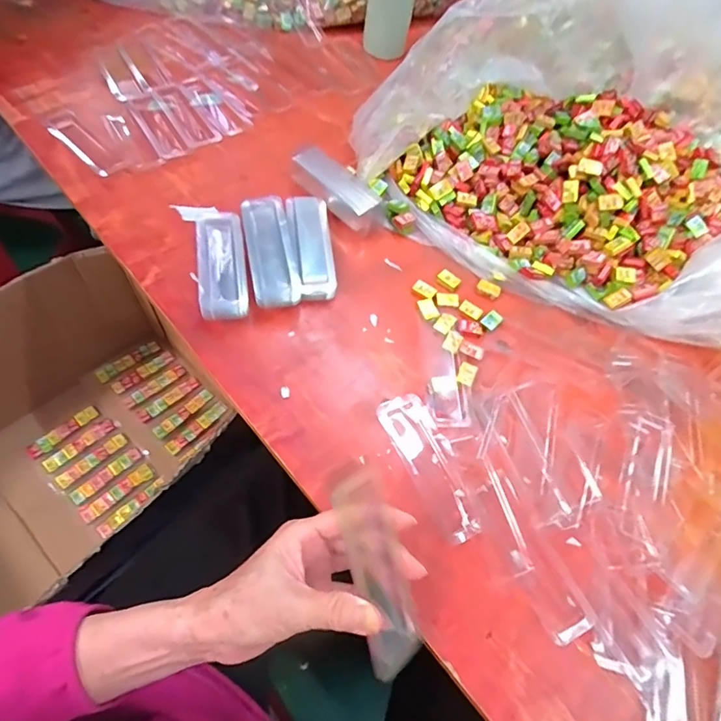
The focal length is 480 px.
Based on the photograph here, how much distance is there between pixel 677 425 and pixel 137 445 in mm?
799

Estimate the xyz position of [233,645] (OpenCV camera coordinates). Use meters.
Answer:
(-0.081, 0.182, 0.303)

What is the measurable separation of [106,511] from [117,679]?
52.8 centimetres

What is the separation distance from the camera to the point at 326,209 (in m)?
0.587

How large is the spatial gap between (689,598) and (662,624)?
0.104 ft

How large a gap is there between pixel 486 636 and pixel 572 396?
0.244m

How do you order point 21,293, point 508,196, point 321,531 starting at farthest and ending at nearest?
point 21,293, point 508,196, point 321,531

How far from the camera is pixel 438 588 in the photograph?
38.7 cm

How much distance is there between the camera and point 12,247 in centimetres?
124.8

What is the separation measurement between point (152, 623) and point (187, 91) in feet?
2.216

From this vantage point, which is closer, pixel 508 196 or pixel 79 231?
pixel 508 196

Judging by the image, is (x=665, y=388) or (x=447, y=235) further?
(x=447, y=235)

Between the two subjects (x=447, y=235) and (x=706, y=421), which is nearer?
(x=706, y=421)

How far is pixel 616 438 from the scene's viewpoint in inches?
18.29

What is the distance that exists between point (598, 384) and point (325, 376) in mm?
287

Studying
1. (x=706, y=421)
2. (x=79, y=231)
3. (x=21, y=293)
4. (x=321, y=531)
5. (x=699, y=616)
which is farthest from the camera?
(x=79, y=231)

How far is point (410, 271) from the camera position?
0.565 meters

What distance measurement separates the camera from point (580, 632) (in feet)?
1.245

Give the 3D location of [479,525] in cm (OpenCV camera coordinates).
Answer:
(10.4, 14.3, 41.3)

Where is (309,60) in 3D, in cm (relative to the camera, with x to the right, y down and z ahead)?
(-9.6, -56.5, 89.4)

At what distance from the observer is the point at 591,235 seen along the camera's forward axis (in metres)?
0.561

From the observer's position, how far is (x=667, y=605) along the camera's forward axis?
0.391 metres

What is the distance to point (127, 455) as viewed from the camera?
82.7 centimetres
